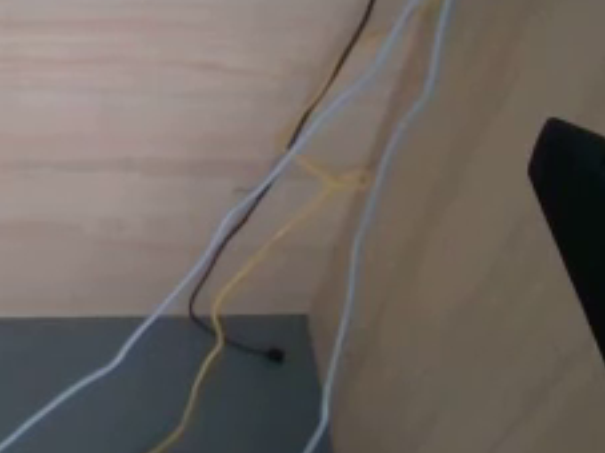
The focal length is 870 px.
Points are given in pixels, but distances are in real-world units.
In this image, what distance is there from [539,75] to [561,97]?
0.03m

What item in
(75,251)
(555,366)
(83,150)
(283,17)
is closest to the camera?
(555,366)

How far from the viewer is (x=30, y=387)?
3.626ft

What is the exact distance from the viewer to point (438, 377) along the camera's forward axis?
0.89 m

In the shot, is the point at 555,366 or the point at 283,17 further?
the point at 283,17

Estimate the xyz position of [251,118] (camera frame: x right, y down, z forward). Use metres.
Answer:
(-0.059, -0.115, 0.958)

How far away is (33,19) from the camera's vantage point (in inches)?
32.05

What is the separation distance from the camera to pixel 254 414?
1.16 m

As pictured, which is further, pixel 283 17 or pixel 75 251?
pixel 75 251

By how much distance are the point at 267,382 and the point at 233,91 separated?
0.44m

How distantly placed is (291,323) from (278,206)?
0.793 feet

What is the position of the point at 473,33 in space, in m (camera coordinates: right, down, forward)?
(0.144, -0.169, 0.801)

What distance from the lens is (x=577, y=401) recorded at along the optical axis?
0.68 meters

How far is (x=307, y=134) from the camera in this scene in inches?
38.51

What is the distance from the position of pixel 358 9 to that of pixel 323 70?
0.08m

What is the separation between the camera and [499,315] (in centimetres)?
77.7

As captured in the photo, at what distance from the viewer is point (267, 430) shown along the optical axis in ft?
3.79

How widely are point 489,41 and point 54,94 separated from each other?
43.0 centimetres

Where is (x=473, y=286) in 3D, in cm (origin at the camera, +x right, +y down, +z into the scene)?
(14.4, 5.4, 81.9)

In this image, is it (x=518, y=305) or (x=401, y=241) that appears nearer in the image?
(x=518, y=305)

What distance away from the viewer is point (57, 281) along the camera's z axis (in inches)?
44.14

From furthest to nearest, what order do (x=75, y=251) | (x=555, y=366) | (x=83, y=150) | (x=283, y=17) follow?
(x=75, y=251)
(x=83, y=150)
(x=283, y=17)
(x=555, y=366)

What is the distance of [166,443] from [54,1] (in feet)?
1.91
